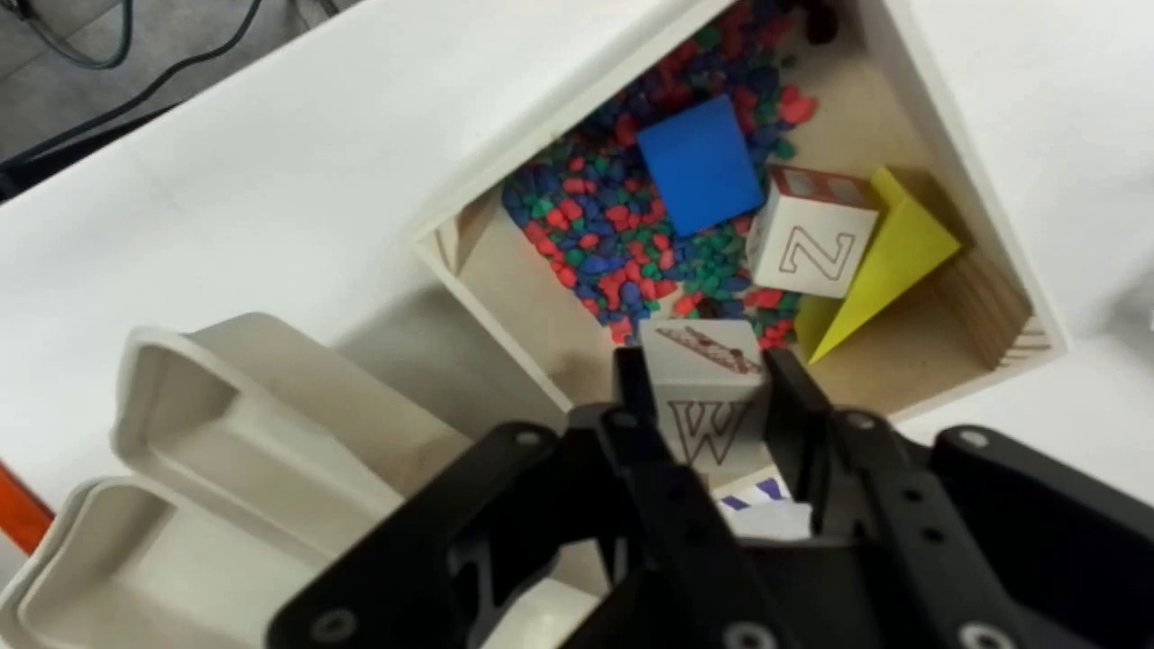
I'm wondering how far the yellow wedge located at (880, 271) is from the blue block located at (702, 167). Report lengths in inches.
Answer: About 2.5 inches, straight-line.
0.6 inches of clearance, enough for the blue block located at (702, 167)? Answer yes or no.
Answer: no
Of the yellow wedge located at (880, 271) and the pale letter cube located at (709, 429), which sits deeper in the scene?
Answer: The yellow wedge sits farther back.
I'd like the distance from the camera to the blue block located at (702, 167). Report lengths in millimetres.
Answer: 200 millimetres, roughly.
